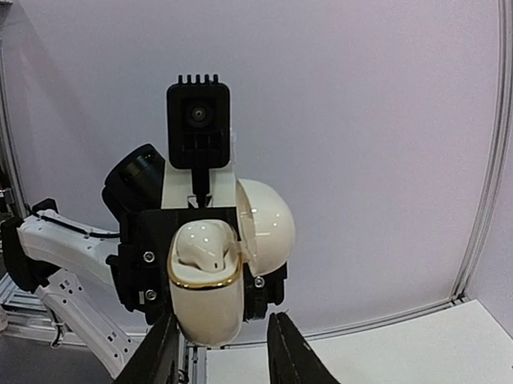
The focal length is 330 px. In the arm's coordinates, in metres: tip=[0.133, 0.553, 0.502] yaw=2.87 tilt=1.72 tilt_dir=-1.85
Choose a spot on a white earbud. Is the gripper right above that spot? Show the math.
White earbud: pixel (203, 241)
Spot straight below the gripper: (222, 328)
Offset right in the picture ≈ -0.003 m
Offset up in the picture ≈ 0.003 m
Picture right, in the arm's axes = (cos(yaw), sin(yaw)) = (cos(2.87), sin(2.87)) = (-0.963, 0.268)
Picture up, in the arm's axes = (-sin(yaw), cos(yaw)) = (-0.268, -0.963)
Move = offset right × picture right + offset up × picture up = -0.003 × (-0.963, 0.268) + 0.003 × (-0.268, -0.963) = (0.002, -0.004) m
Goal = tip + move = (0.133, 0.553) + (0.002, -0.004) = (0.135, 0.549) m
Length of the move = √(0.002² + (-0.004)²) = 0.004 m
Lined up (within 0.02 m)? 0.004 < 0.02, so yes
